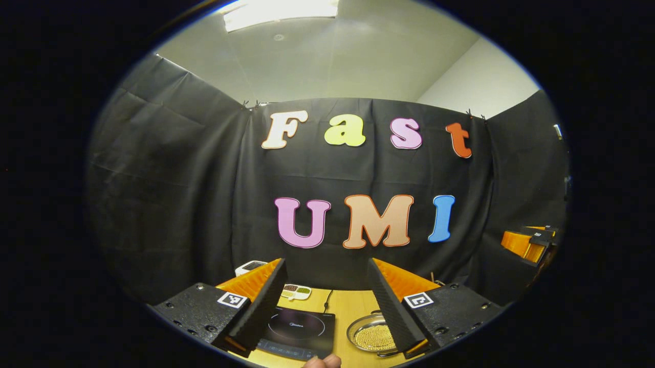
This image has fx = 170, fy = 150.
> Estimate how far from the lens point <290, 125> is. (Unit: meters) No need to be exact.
0.89 meters.
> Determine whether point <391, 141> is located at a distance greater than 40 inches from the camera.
Nope.
